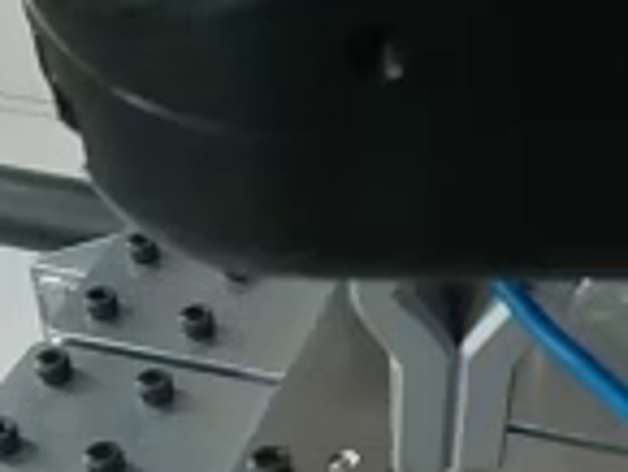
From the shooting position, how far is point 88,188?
0.489 meters

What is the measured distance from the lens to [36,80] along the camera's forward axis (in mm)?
1861

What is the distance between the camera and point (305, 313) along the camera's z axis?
379 millimetres

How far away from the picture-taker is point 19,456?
332mm

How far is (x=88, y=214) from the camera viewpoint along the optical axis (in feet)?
1.587

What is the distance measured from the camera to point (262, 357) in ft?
1.192

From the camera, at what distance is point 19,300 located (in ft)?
5.099

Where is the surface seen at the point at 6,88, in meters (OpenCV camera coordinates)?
(-0.431, -0.204, 1.888)

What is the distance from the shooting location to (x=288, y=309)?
14.97 inches

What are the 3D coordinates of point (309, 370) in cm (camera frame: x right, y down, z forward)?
(-0.1, 3.6, 35.2)

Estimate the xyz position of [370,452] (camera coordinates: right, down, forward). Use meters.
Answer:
(0.014, 0.054, 0.324)

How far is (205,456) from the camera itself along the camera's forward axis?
331mm
